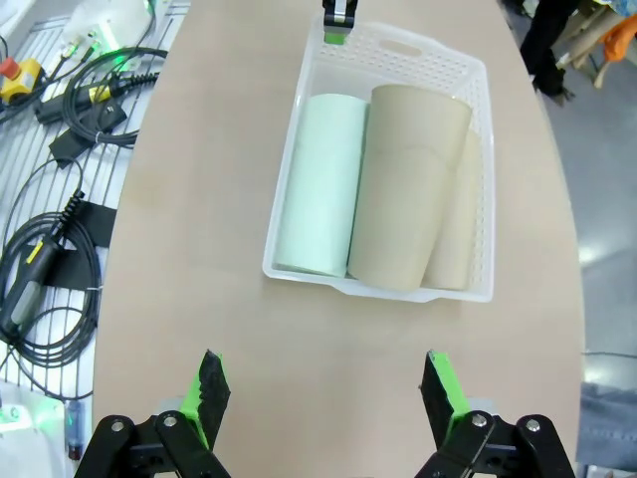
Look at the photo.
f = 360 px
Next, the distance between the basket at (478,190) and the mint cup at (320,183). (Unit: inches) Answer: 6.5 inches.
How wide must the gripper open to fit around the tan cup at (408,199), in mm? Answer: 74 millimeters.
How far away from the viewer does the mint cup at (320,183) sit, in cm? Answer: 30.0 centimeters.
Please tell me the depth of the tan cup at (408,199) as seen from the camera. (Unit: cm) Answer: 26.6 centimeters.
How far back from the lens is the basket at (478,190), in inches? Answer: 13.6 inches.
